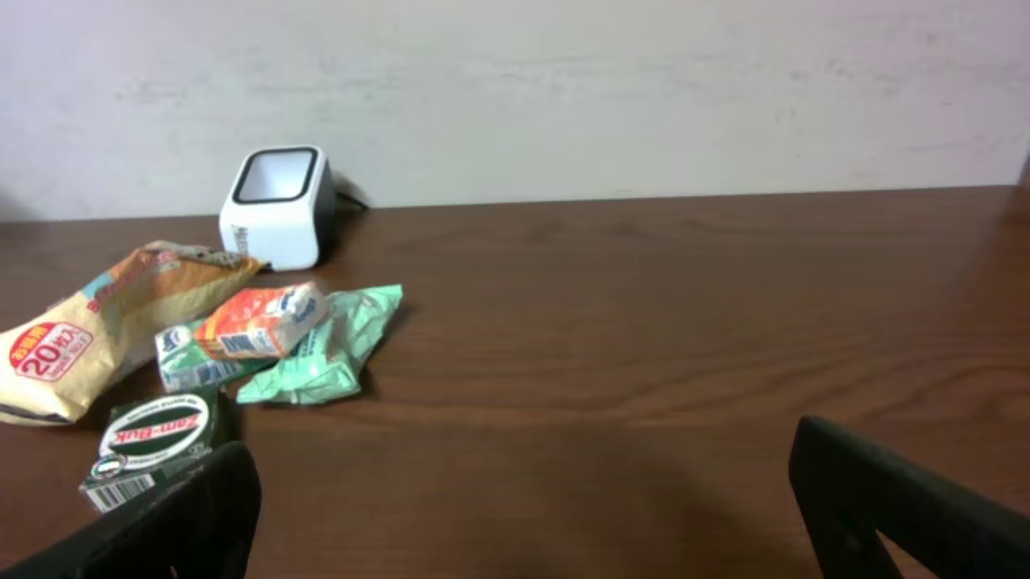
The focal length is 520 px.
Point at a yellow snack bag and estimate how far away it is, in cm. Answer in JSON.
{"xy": [89, 328], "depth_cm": 32.9}
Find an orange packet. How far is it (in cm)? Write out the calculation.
Position in the image: (258, 319)
Edge pixels: (196, 331), (327, 316)
Size in the image = √((327 - 196)² + (331 - 316)²) = 132 px
Real size ≈ 8.5 cm
Depth = focal length × real size / size in the image = 520 × 8.5 / 132 = 33.5 cm
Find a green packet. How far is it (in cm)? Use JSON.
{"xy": [330, 348], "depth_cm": 33.9}
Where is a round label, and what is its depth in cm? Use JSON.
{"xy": [158, 438], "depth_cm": 29.7}
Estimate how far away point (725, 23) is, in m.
0.51
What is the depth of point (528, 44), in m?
0.52
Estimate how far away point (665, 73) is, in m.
0.53
